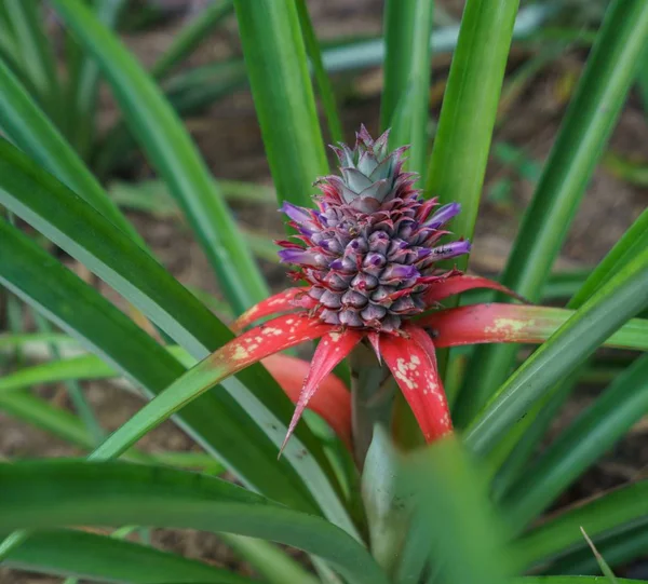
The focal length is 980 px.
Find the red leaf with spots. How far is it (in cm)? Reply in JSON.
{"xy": [493, 324], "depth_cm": 51.0}
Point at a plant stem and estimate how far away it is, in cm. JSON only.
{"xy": [368, 398], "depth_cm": 55.2}
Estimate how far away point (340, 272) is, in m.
0.51
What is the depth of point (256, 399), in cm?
53.6
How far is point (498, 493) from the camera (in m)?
0.66
